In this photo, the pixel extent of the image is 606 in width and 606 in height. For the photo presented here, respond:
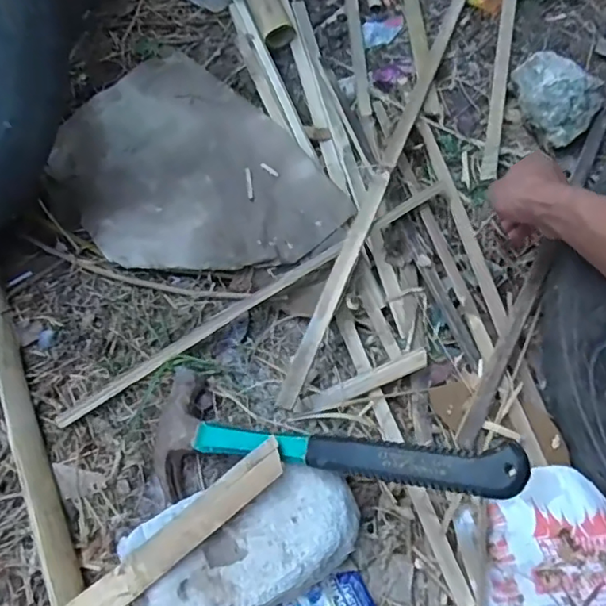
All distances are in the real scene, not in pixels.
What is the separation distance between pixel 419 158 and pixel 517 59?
21.4 cm

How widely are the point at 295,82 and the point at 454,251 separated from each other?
0.323m

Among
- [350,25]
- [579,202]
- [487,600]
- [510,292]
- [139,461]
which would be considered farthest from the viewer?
[350,25]

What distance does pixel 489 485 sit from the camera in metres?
0.391

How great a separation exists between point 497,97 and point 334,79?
215 mm

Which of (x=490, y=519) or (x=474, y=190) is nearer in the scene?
(x=490, y=519)

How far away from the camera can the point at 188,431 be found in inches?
20.76

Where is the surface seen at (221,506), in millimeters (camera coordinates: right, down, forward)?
(-65, 164, 445)

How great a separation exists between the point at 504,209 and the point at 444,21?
0.393 metres

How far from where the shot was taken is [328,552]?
455mm

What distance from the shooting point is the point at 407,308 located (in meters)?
0.635

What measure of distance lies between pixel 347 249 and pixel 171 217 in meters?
0.224

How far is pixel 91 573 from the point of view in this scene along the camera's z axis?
1.608 ft

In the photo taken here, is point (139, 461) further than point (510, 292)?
No

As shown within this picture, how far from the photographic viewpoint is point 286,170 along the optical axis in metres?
0.685

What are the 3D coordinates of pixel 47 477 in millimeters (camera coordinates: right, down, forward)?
(-239, 163, 518)

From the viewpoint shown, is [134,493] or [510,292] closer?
[134,493]

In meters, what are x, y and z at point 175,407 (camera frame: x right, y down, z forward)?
(-0.124, 0.102, 0.540)

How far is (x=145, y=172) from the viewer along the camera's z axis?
70.9 cm

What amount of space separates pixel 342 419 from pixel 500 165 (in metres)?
0.378

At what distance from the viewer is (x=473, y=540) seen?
1.681 ft

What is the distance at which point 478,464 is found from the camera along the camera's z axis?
398 millimetres

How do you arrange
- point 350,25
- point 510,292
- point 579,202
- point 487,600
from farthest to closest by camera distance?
point 350,25 → point 510,292 → point 487,600 → point 579,202
